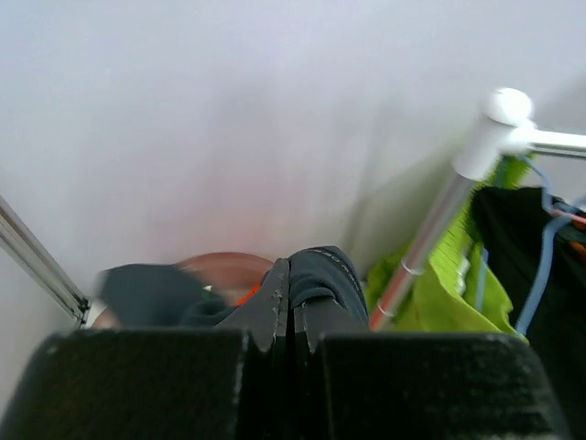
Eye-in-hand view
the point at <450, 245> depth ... 42.8 centimeters
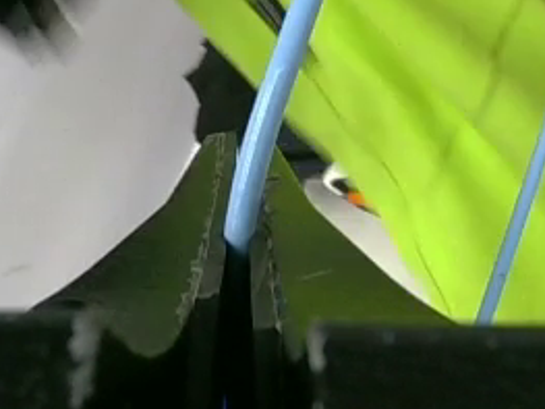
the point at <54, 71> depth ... 90.9 centimeters
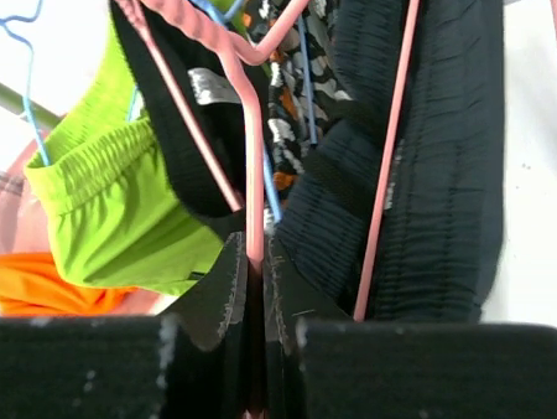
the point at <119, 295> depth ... 75.5 centimeters
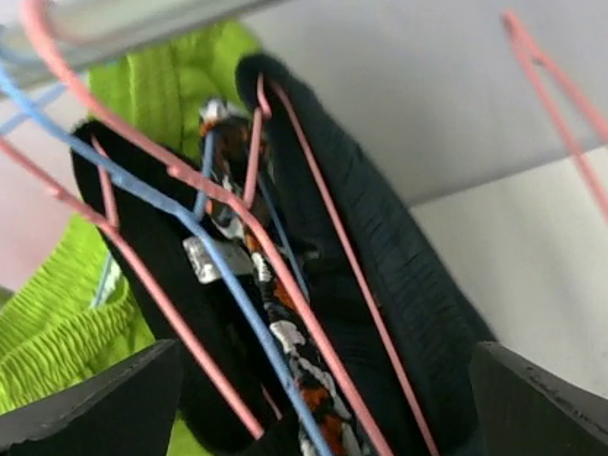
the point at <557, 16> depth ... 50.3 centimeters
